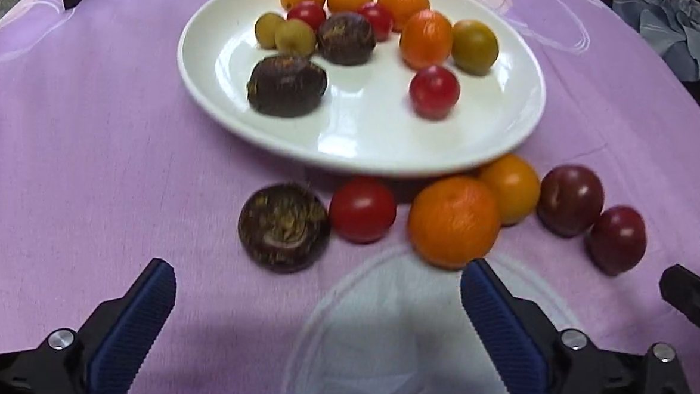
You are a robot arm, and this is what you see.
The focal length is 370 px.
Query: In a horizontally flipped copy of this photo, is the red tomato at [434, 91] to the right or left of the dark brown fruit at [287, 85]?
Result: left
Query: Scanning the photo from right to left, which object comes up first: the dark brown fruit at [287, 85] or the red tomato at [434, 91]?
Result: the red tomato
